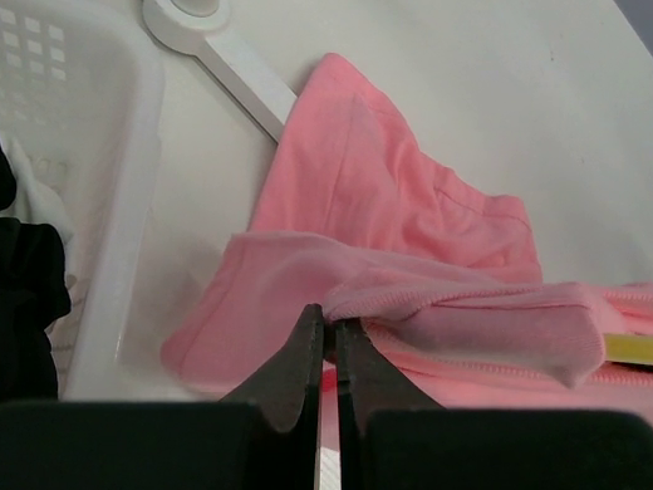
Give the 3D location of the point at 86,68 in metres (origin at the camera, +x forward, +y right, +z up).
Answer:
(0.258, -0.125, 0.092)

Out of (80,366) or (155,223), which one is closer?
(80,366)

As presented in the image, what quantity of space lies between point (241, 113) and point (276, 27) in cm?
8.8

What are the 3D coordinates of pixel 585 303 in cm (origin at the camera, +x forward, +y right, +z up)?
(12.2, 6.6, -1.5)

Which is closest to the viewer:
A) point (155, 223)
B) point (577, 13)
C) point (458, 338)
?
point (458, 338)

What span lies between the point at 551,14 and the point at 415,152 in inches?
12.33

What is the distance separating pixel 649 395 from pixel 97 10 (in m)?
0.275

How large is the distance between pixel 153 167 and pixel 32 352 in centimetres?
9.5

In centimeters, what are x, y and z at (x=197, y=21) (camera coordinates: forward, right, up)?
(34.3, -8.9, 15.4)

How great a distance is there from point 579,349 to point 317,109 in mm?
291

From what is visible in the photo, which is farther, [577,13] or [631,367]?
[577,13]

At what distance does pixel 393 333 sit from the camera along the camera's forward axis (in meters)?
0.130

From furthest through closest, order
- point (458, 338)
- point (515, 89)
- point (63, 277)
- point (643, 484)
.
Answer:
1. point (515, 89)
2. point (63, 277)
3. point (458, 338)
4. point (643, 484)

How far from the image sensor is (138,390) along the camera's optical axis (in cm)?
29.8

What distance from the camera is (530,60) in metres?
0.524

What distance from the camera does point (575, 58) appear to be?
1.833ft

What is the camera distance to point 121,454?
1.26 inches

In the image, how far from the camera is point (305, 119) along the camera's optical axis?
36.3 cm

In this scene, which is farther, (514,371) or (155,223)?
(155,223)

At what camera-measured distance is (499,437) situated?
1.30 inches

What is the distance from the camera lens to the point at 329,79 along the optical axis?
0.388 metres

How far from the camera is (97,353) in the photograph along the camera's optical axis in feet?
0.669
